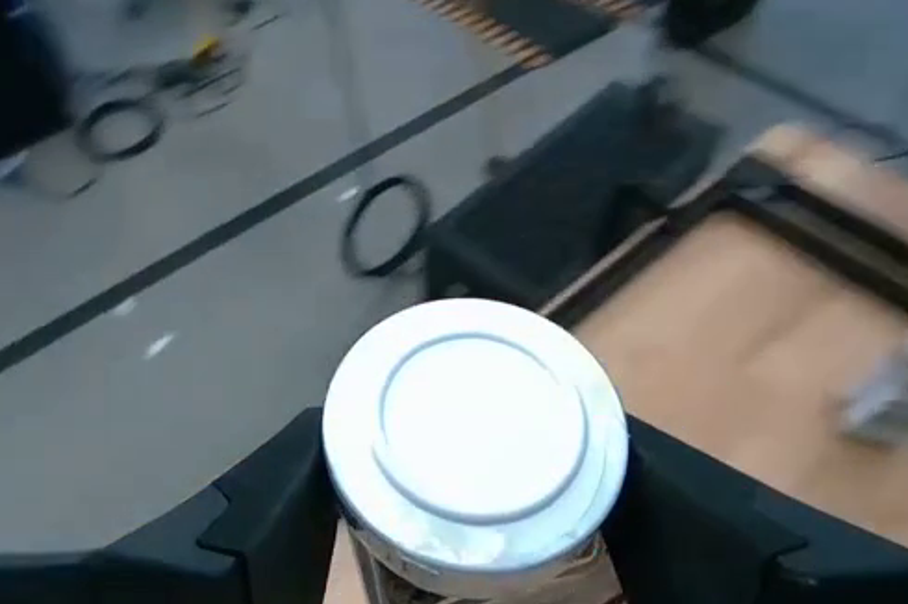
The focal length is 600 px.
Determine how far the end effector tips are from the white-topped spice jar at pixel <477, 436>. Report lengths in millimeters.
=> 24
